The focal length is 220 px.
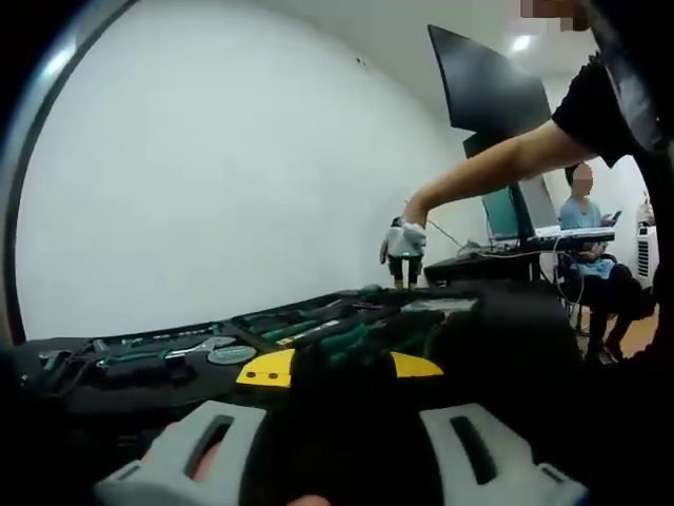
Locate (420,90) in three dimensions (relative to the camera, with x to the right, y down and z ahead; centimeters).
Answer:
(79.2, -164.2, 171.0)

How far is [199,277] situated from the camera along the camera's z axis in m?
0.506

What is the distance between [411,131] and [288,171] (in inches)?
47.16

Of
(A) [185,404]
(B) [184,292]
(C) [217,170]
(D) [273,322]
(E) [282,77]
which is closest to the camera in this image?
(A) [185,404]

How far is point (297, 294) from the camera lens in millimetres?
716

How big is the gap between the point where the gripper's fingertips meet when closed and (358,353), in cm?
8.5

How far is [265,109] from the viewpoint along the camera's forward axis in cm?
68.5

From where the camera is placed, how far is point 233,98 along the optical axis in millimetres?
591

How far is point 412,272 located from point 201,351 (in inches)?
18.54

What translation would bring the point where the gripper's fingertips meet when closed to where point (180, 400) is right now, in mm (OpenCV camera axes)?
(-112, 54, -24)

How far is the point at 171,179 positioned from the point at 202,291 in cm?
32.4

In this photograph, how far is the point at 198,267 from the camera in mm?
508

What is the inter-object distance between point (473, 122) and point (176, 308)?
92.1cm

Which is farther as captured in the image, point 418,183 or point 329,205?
point 418,183

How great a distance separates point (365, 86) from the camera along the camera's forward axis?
116.4cm

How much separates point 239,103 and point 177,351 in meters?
0.793

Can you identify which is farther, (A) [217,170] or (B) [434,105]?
(B) [434,105]

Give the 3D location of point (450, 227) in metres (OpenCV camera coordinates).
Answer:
(0.915, -0.219, 1.731)

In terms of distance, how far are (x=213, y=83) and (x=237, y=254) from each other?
64.0 cm

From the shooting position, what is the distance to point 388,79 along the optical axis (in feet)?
4.582

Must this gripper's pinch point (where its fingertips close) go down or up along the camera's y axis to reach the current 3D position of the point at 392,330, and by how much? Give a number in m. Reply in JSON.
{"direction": "down", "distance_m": 0.040}

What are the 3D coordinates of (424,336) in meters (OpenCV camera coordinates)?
(0.085, 0.086, 0.208)

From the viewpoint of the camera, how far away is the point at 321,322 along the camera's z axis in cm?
33.2

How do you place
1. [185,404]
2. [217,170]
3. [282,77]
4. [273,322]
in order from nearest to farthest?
[185,404], [273,322], [217,170], [282,77]

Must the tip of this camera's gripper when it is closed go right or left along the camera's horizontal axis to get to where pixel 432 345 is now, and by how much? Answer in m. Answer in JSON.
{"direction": "right", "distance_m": 0.087}

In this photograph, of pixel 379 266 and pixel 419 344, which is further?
pixel 379 266

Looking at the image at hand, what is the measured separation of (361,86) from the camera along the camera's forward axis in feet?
3.708
